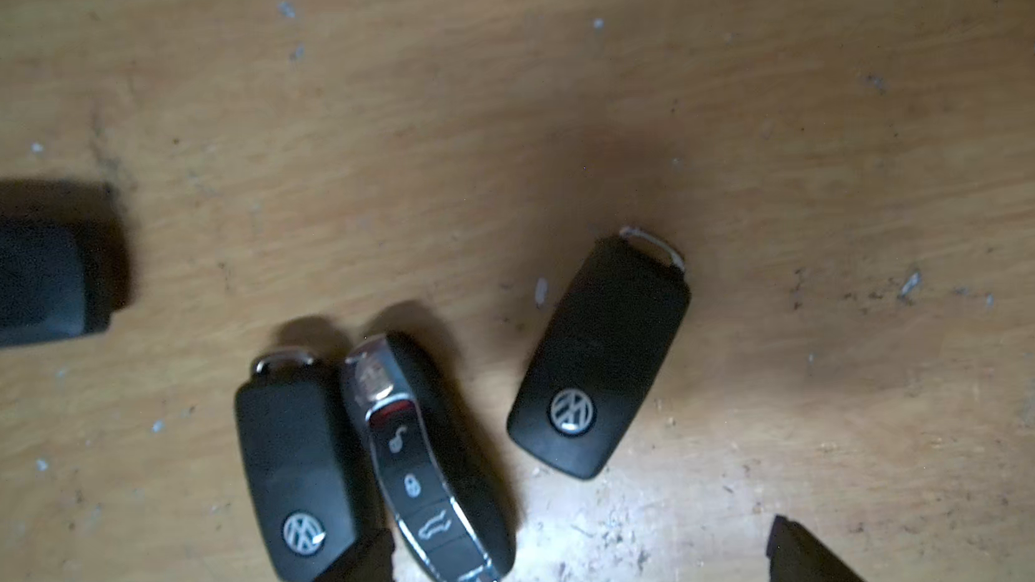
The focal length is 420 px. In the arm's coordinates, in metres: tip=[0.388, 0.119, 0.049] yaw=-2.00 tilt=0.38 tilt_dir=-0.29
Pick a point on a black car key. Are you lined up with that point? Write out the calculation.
Black car key: pixel (616, 321)
Where the gripper would land: (579, 489)
Error right in the image ≈ 0.010 m
Error up in the image ≈ 0.046 m
Image right, in the arm's axes = (cos(yaw), sin(yaw)) = (cos(-2.00), sin(-2.00)) = (-0.416, -0.909)
Image up, in the arm's axes = (-sin(yaw), cos(yaw)) = (0.909, -0.416)
Move = error right · image right + error up · image up = 0.010 · (-0.416, -0.909) + 0.046 · (0.909, -0.416) = (0.038, -0.028) m
Target = tip + move = (0.388, 0.119) + (0.038, -0.028) = (0.426, 0.091) m
Distance to move = √(0.038² + (-0.028)²) = 0.047 m
Lined up (within 0.02 m)? 0.047 ≥ 0.02, so no
